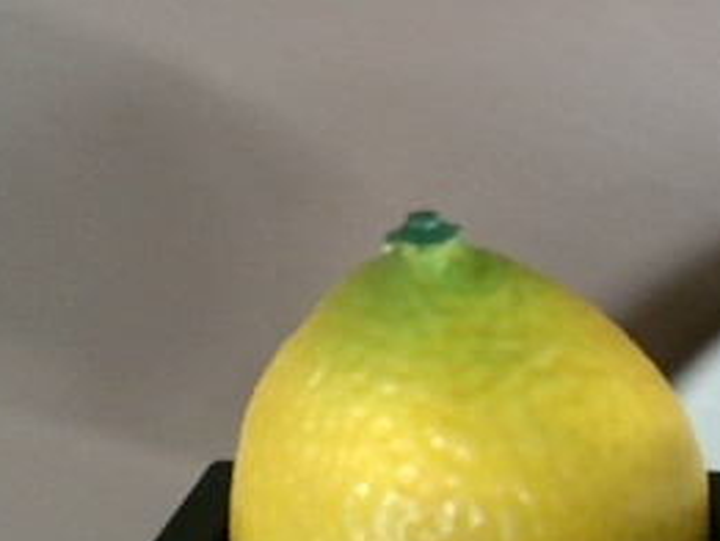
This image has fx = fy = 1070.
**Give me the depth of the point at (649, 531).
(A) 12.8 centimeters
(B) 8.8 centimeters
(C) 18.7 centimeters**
A

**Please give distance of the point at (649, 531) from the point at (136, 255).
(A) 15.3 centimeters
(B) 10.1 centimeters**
A

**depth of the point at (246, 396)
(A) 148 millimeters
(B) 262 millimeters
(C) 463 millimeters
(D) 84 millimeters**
B

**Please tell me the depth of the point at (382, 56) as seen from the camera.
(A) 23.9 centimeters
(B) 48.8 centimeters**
A

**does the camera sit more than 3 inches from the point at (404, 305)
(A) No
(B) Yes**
B

